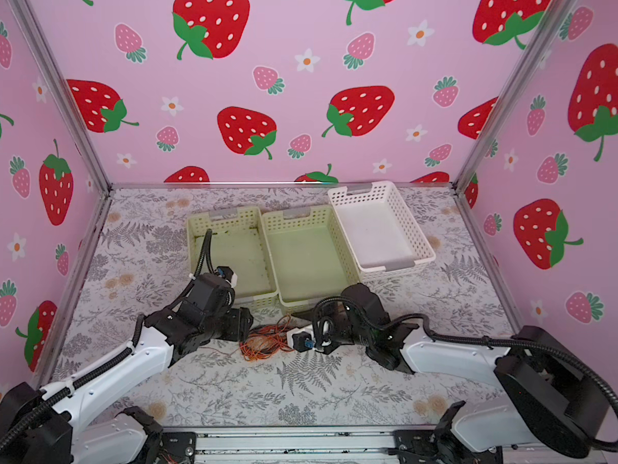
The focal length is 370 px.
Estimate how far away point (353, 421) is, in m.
0.79
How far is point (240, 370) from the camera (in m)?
0.86
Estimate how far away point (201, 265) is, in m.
0.66
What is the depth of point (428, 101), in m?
1.05
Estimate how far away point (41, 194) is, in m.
0.93
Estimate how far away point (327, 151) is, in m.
1.17
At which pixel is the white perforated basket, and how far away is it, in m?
(376, 230), 1.128 m
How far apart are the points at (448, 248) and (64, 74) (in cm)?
115.4
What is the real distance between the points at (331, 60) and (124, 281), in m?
0.80
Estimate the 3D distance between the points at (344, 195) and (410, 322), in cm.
51.4
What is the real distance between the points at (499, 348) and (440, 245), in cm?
63.2
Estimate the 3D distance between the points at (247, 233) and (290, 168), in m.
0.28
